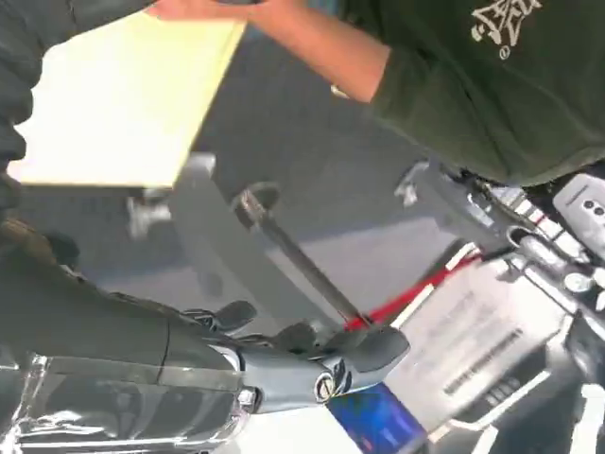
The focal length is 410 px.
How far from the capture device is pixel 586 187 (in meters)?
1.499

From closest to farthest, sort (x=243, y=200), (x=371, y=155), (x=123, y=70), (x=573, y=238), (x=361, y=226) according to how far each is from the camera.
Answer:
(x=123, y=70) → (x=573, y=238) → (x=243, y=200) → (x=371, y=155) → (x=361, y=226)

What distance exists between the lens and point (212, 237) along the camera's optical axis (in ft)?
4.702

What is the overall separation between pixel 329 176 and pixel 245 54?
109.2 centimetres

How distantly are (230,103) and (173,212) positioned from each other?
0.486 meters

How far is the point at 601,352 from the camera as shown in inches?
156.77

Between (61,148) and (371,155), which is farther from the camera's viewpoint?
(371,155)

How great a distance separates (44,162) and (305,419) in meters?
3.339

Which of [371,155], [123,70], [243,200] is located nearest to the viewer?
[123,70]

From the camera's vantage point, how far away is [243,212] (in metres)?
2.112

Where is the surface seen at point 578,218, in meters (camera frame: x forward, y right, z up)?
(1.527, 1.034, 0.034)

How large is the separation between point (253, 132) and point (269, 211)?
59.2 centimetres

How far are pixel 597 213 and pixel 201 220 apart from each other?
144.2 centimetres

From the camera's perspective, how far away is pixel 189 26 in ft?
1.480

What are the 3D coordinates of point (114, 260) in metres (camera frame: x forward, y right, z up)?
(1.746, -0.805, -0.144)

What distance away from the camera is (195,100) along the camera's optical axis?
52.2cm

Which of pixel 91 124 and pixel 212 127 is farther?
pixel 212 127

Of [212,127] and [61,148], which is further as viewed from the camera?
[212,127]

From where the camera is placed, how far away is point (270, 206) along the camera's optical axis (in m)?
2.291

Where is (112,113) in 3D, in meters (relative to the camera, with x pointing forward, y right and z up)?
(0.459, -0.215, 0.129)

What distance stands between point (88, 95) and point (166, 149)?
0.131 meters

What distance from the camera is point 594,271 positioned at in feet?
5.304

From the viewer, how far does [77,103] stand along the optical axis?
42.7 centimetres
